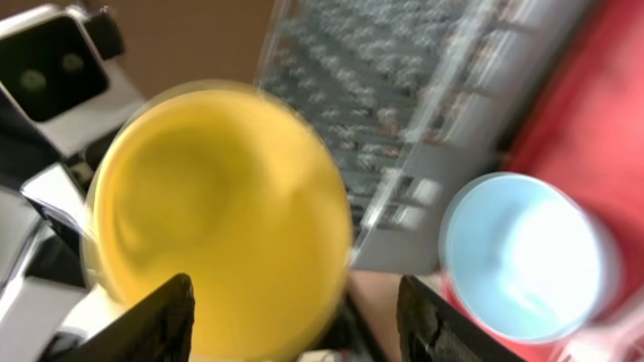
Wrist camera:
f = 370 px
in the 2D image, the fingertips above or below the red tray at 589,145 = below
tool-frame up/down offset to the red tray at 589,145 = down 0.034 m
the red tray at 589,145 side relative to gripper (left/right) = right
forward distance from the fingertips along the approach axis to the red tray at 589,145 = 0.180 m
